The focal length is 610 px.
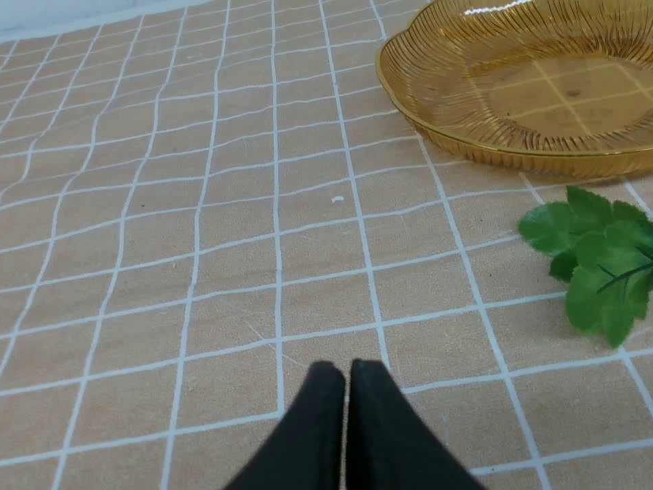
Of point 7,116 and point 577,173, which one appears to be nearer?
point 577,173

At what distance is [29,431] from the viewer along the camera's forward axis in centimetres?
28.3

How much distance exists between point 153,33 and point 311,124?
0.29m

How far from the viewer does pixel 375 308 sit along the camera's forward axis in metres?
0.30

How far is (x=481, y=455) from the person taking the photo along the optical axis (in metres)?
0.23

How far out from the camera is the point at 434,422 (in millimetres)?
246

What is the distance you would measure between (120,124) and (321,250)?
250mm

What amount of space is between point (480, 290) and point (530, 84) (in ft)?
0.65

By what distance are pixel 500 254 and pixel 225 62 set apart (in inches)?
13.55

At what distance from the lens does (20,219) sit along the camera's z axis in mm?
415

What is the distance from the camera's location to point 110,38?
2.135ft

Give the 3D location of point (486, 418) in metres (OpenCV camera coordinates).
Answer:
(0.064, 0.069, 0.243)

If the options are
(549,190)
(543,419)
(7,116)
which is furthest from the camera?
(7,116)

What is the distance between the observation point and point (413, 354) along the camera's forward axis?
27.3 cm

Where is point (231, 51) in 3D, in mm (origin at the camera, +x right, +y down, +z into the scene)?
(-87, -177, 567)

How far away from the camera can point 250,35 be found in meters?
0.59

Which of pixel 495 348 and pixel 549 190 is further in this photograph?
pixel 549 190

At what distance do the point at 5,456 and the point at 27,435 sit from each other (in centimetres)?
1.2

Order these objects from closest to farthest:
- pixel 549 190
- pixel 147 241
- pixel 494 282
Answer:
pixel 494 282
pixel 549 190
pixel 147 241

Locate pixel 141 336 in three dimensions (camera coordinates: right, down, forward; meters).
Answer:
(-0.094, 0.047, 0.313)

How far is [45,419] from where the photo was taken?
28.6 centimetres

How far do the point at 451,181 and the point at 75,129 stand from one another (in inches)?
12.51

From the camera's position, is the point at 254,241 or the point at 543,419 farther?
the point at 254,241
